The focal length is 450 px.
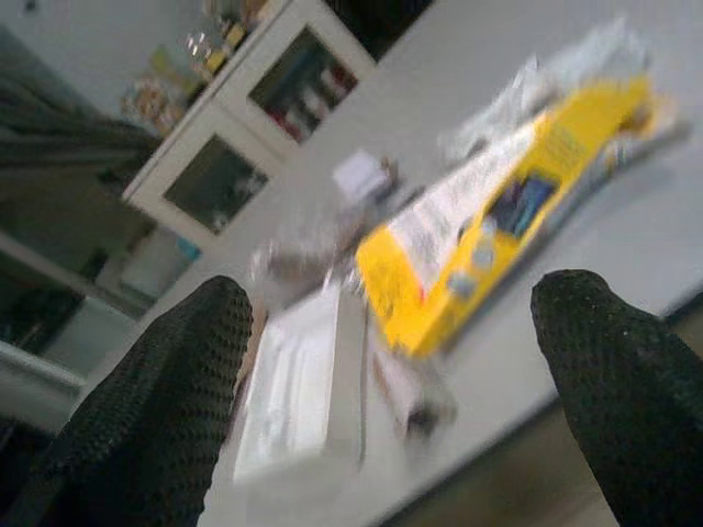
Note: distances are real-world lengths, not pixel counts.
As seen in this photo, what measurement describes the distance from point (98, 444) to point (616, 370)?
75mm

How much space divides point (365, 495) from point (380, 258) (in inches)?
6.35

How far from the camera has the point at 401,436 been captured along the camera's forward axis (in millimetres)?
271

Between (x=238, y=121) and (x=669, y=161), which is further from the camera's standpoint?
(x=238, y=121)

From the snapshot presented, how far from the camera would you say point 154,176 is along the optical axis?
46.86 inches

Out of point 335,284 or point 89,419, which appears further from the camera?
point 335,284

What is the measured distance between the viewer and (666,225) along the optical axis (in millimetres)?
229

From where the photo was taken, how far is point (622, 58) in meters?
0.236

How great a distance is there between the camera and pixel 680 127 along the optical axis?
0.258m

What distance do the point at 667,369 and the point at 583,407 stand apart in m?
0.021

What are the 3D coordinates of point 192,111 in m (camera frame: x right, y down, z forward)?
(-0.426, -0.396, 1.155)

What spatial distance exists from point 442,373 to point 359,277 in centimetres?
13.0

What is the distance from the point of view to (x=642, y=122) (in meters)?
0.248

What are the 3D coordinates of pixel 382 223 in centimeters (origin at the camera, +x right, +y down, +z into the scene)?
(2.7, -4.1, 45.2)

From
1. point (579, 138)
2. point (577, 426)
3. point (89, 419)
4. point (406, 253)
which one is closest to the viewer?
point (89, 419)

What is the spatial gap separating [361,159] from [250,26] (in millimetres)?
1085

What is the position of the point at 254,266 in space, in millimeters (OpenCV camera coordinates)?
(-91, 3, 399)

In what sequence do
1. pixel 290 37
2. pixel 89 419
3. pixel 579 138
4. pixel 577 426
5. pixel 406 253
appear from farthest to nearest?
pixel 290 37 > pixel 406 253 > pixel 579 138 > pixel 577 426 > pixel 89 419

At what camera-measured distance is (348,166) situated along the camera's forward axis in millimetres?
476

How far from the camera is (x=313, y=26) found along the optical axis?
111.7 cm

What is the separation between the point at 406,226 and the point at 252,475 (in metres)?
0.210

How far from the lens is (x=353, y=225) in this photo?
0.427 metres

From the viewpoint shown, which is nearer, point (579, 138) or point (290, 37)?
point (579, 138)
